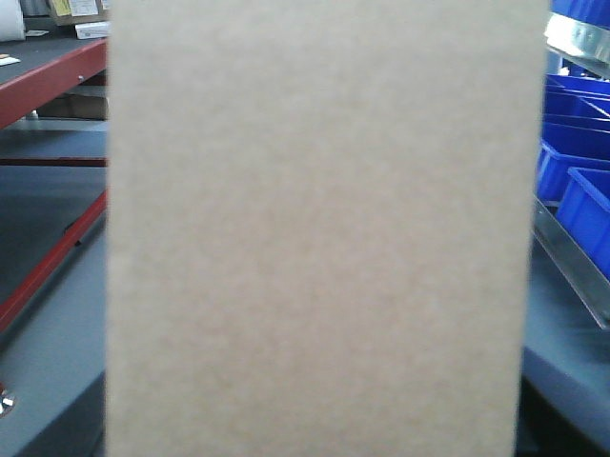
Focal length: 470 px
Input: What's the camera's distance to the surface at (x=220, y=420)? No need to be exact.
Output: 0.06 meters.
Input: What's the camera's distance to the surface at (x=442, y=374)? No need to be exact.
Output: 0.06 meters.
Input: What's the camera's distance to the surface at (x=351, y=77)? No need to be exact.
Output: 0.06 meters.
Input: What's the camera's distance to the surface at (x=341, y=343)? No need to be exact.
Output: 0.06 meters.
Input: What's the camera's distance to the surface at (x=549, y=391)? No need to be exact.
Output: 0.07 meters.
